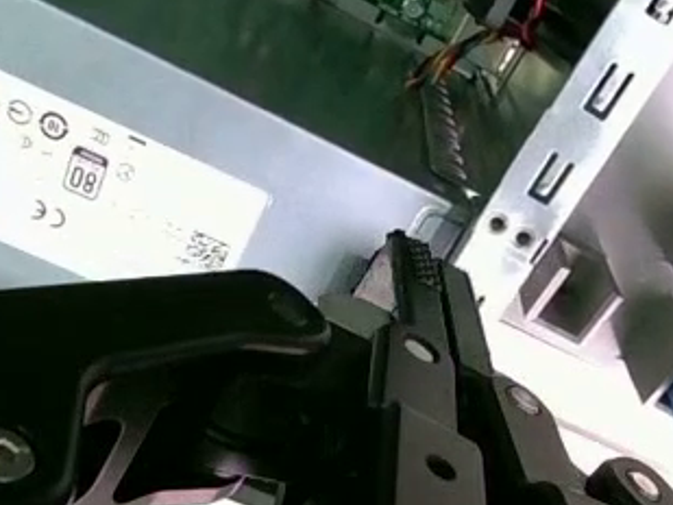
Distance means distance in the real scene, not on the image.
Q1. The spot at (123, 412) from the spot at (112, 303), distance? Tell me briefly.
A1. Best guess: 0.013 meters.

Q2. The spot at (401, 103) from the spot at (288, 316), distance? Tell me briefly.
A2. Best guess: 0.157 meters.

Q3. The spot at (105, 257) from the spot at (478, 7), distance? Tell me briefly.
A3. Best guess: 0.122 meters.

